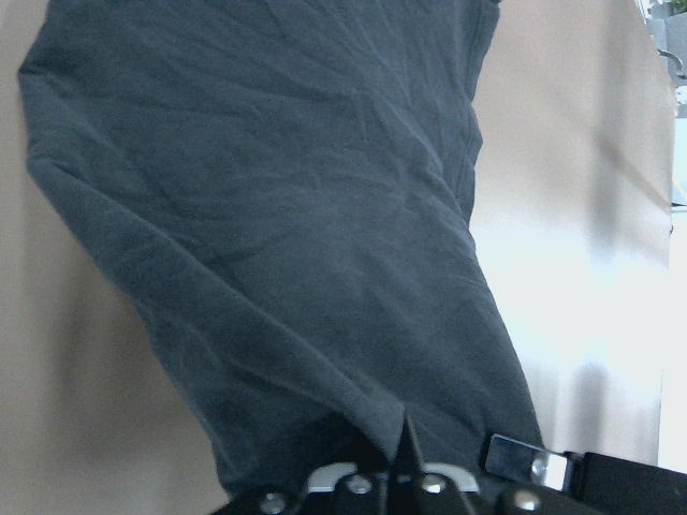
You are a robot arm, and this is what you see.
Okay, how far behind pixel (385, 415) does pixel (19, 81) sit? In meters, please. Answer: About 0.045m
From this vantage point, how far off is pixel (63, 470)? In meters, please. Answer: About 0.198m
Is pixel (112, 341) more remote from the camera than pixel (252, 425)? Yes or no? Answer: Yes
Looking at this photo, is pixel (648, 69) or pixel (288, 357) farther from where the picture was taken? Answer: Pixel (648, 69)
